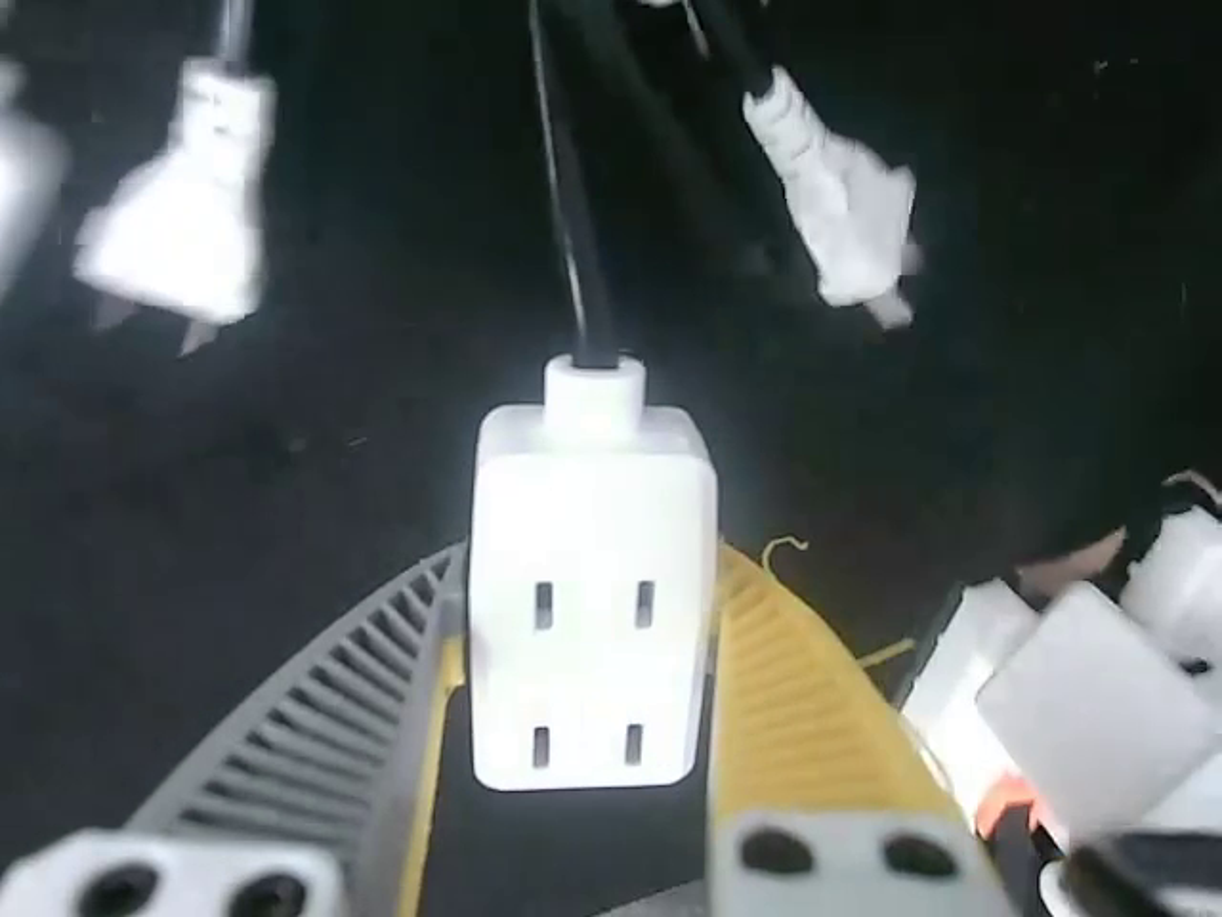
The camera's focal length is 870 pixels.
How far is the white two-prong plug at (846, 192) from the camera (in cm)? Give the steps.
Physical size ≈ 2.3 cm
Endpoints: (793, 216), (905, 168)
Size in pixels = √((905 - 793)² + (216 - 168)²) = 122 px
Distance = focal length · physical size / size in pixels = 870 · 2.3 / 122 = 16.4 cm
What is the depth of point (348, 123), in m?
0.157
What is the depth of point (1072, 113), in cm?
16.7
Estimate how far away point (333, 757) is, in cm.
8.7
